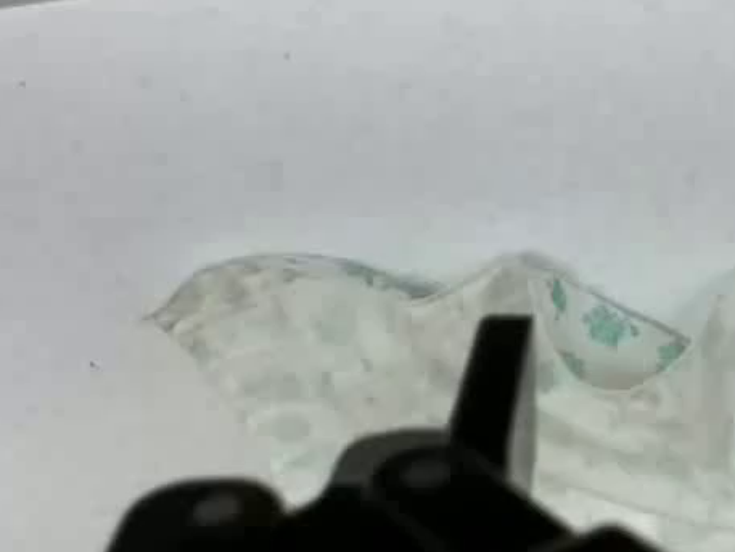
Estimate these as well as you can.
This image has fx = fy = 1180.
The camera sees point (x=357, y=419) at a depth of 0.420 m.
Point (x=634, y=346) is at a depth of 0.368 m.
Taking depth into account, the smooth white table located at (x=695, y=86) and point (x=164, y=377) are 0.223 m apart.
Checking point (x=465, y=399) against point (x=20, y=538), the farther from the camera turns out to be point (x=20, y=538).
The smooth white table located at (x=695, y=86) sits 0.317 m from the camera.
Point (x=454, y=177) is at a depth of 0.360 m.
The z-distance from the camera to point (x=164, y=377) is 0.445 m.
